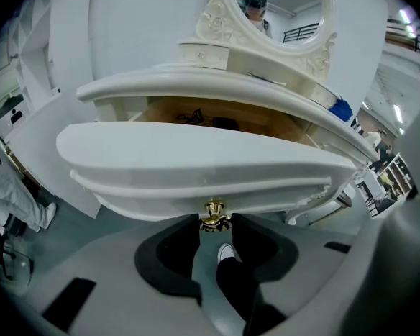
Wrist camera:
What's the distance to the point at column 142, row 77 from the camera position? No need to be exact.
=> 4 in
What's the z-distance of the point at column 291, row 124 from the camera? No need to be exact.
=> 8 in
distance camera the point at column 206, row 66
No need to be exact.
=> 11 in
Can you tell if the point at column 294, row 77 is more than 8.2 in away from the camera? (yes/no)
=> yes
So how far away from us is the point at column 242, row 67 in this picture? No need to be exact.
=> 13 in
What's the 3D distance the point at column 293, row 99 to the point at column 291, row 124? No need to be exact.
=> 4 in
